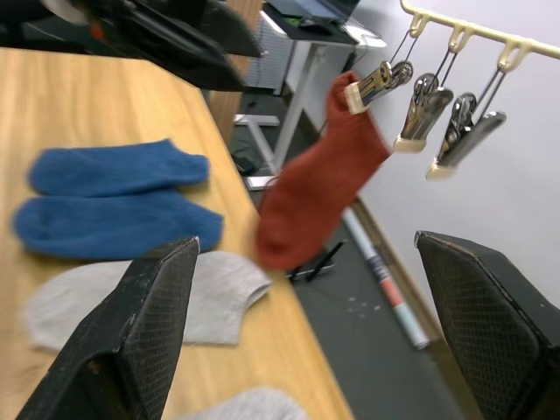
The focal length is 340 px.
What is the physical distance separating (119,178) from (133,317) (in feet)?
1.167

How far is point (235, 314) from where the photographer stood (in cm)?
30.8

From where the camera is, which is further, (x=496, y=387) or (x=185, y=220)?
(x=185, y=220)

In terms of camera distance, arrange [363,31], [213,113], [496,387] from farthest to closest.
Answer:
[363,31] → [213,113] → [496,387]

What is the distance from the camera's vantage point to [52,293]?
0.904 ft

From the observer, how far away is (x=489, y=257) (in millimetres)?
76

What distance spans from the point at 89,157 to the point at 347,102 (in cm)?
29.5

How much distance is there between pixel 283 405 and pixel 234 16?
288 millimetres

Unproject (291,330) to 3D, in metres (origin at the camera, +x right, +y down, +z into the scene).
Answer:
(0.012, 0.114, 0.316)

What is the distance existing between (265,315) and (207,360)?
68 mm

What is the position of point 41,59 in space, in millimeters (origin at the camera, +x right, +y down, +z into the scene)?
(-371, -232, 526)

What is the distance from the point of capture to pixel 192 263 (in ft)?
0.333

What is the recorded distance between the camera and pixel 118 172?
15.19 inches

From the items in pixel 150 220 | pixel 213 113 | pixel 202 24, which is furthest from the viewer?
pixel 213 113

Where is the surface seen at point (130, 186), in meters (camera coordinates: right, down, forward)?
(-0.163, -0.023, 0.375)

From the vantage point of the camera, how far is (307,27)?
104.9 centimetres

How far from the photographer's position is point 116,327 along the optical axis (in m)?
0.061

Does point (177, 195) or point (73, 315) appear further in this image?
point (177, 195)

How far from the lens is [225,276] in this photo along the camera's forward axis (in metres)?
0.333

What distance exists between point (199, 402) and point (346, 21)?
123.3cm

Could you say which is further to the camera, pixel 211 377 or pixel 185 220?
pixel 185 220

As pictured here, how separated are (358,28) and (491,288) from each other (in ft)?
4.222

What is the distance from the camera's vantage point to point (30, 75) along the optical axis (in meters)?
0.490
